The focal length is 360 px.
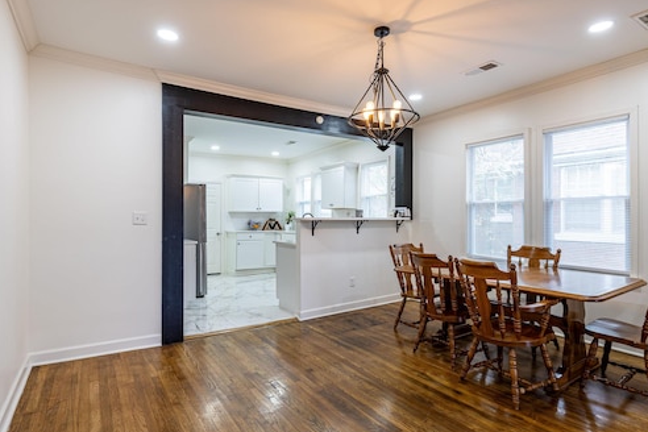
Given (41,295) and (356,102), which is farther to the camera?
(356,102)

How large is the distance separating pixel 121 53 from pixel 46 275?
82.8 inches

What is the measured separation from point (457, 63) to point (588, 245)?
90.0 inches

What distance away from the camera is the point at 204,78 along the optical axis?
3.86 meters

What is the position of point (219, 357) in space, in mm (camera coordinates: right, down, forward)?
(-953, 1295, 3238)

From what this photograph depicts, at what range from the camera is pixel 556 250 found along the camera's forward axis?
3758mm

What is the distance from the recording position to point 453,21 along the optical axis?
2848 mm

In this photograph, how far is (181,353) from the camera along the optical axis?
3.35m

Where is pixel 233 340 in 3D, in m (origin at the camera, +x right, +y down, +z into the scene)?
(-0.94, 1.30, 3.71)

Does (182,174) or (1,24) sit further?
(182,174)

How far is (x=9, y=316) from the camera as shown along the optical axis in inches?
94.9

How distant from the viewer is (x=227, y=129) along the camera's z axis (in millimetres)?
6099

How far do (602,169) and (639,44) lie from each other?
1.12 metres

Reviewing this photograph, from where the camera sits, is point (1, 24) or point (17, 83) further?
point (17, 83)

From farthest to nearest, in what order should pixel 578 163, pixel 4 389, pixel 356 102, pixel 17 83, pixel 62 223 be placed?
pixel 356 102, pixel 578 163, pixel 62 223, pixel 17 83, pixel 4 389

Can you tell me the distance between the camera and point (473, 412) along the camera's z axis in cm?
230

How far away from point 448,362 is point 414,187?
3051mm

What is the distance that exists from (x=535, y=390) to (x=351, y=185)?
4.79 meters

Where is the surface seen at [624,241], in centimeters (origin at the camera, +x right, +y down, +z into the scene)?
(288, 25, 347)

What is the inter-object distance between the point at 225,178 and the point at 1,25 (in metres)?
6.15

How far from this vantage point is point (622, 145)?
11.6 feet

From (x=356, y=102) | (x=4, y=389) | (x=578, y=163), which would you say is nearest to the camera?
(x=4, y=389)

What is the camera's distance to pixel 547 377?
282 centimetres
